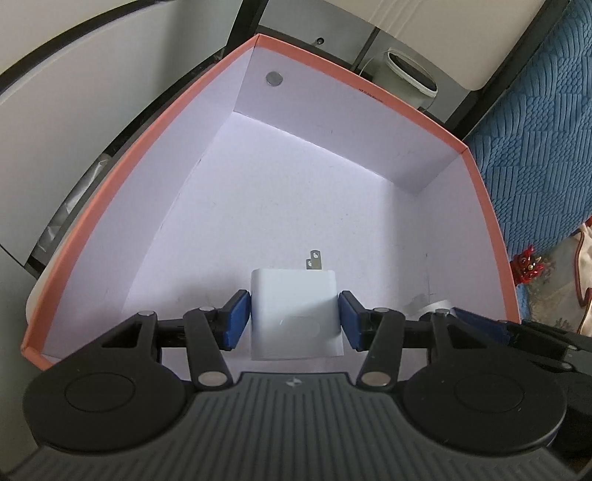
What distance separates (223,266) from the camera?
0.236 meters

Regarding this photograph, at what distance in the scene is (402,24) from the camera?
0.804ft

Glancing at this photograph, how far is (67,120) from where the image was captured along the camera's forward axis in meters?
0.217

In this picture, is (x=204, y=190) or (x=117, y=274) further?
(x=204, y=190)

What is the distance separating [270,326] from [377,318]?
5.4cm

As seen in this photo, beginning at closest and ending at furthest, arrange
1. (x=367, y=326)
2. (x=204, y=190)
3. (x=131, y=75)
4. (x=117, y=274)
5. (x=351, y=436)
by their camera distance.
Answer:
(x=351, y=436) → (x=367, y=326) → (x=117, y=274) → (x=204, y=190) → (x=131, y=75)

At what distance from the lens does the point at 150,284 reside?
0.203 meters

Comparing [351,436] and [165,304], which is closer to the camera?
[351,436]

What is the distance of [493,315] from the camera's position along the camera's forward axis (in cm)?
21.1

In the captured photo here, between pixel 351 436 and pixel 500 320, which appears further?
pixel 500 320

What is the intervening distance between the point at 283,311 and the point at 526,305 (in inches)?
22.55

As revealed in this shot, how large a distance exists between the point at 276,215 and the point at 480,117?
297 millimetres

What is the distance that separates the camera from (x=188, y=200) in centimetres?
25.2

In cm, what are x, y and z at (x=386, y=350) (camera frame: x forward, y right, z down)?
(7.6, 2.6, 3.3)

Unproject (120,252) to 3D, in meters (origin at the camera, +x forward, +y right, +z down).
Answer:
(0.152, -0.110, 0.009)

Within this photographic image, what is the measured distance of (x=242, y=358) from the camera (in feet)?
0.652

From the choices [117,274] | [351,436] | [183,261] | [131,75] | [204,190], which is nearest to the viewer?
[351,436]

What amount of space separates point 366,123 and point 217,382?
1.093 ft

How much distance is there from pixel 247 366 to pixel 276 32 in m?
1.709

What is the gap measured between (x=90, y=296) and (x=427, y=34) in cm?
40.4

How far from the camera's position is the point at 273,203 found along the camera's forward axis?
291mm

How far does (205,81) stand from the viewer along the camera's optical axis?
18.1 centimetres

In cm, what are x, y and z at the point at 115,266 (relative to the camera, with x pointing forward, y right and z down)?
(15.0, -11.3, 1.8)
